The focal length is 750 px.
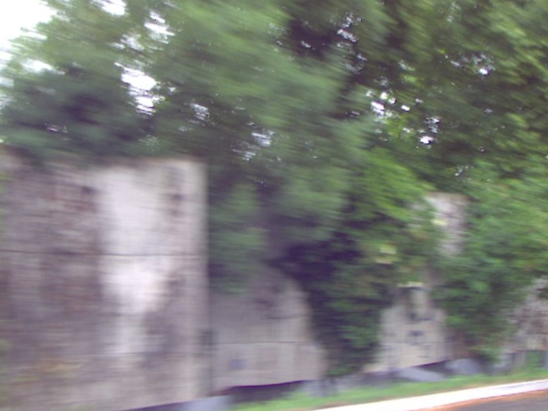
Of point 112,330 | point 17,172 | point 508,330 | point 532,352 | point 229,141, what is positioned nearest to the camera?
point 17,172

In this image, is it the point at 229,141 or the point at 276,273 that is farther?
the point at 276,273

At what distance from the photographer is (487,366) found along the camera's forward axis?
15420 mm

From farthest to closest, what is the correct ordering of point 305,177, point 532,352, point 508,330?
point 508,330, point 532,352, point 305,177

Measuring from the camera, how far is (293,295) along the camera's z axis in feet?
51.7

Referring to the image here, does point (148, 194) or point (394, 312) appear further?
point (394, 312)

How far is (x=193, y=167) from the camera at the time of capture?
12.0 m

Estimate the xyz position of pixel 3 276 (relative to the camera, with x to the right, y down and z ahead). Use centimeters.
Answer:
(-388, 95, 1043)

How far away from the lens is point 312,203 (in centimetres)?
1292

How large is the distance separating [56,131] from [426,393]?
7.11m

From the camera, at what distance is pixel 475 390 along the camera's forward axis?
12.4m

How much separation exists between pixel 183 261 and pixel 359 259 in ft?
14.1

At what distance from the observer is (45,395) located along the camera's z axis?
10862 millimetres

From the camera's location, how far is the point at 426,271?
1462 centimetres

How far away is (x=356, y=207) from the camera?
589 inches

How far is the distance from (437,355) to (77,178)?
27.5 feet

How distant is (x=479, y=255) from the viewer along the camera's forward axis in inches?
611

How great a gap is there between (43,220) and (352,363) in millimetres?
7187

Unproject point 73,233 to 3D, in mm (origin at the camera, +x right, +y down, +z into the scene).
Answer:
(-3103, 405, 11433)

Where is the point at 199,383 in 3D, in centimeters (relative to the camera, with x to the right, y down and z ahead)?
(-116, 267, 1160)

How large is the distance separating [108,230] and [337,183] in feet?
13.6

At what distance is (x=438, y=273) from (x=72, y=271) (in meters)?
7.95

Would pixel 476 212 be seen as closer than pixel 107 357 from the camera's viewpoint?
No
